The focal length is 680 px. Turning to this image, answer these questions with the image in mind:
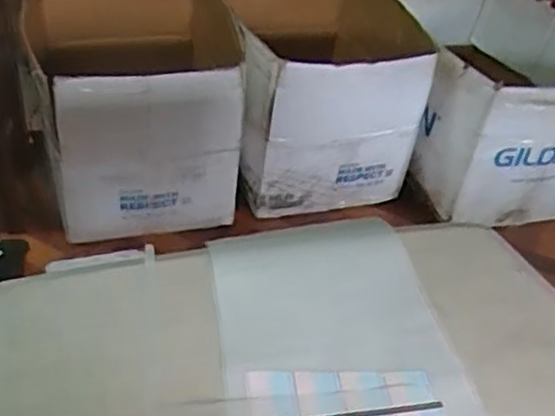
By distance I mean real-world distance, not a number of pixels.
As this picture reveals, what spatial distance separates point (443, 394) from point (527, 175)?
1316 mm

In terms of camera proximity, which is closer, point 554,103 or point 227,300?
point 227,300

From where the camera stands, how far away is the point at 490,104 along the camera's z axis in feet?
5.055

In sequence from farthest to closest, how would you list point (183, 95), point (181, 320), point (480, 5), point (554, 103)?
point (480, 5) → point (554, 103) → point (183, 95) → point (181, 320)

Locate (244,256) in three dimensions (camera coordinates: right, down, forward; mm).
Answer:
(-29, 41, 578)

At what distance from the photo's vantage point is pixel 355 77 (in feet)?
4.870

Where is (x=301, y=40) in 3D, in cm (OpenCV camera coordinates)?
(7.1, -50.0, 202.8)

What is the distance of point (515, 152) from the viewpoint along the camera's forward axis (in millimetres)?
1610

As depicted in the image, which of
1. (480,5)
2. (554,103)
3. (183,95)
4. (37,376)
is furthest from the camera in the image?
(480,5)

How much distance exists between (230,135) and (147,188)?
22.1 centimetres

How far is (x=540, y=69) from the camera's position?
193.5 cm

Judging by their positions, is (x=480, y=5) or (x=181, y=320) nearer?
(x=181, y=320)

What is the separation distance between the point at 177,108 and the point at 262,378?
38.75 inches

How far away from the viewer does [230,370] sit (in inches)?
18.58

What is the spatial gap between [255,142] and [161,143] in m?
0.240

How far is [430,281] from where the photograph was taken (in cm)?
55.3

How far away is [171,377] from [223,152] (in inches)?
42.57

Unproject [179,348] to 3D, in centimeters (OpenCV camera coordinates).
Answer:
(-7.0, 10.0, 48.2)

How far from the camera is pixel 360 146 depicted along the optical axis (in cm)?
162.8

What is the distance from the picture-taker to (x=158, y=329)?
0.498m

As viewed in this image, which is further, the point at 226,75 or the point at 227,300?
the point at 226,75

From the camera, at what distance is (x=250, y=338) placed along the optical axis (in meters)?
0.495

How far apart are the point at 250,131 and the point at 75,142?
396 mm
